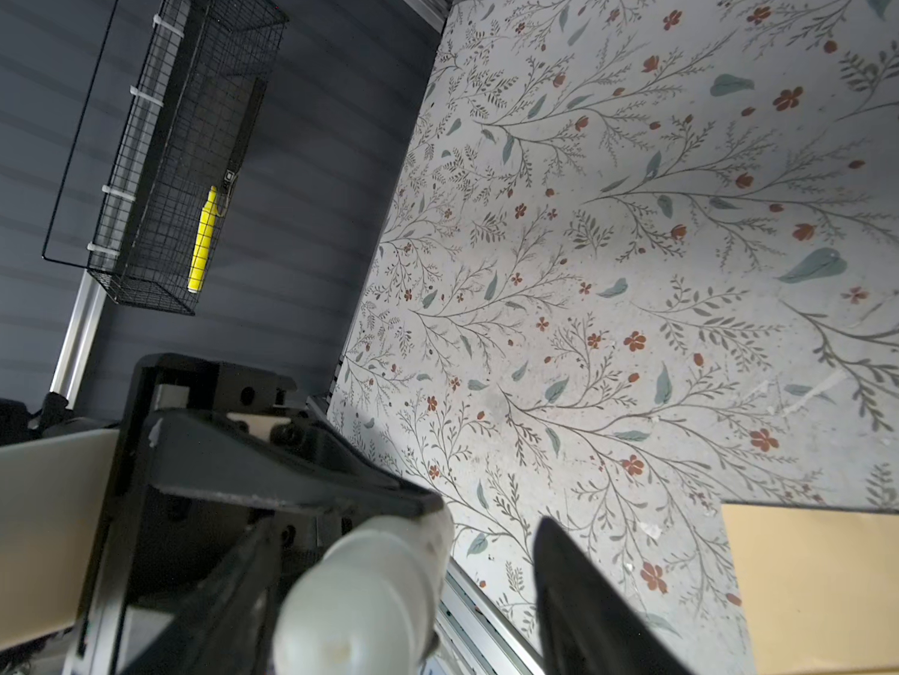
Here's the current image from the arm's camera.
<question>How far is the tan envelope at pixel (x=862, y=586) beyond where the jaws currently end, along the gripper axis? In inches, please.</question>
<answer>2.9 in</answer>
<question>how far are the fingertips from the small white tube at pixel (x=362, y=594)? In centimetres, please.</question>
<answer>3.3 cm</answer>
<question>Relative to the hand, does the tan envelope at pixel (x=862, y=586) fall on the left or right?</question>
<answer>right</answer>
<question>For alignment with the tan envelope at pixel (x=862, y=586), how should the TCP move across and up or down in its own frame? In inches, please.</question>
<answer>10.1 in to the right, then 5.7 in down</answer>
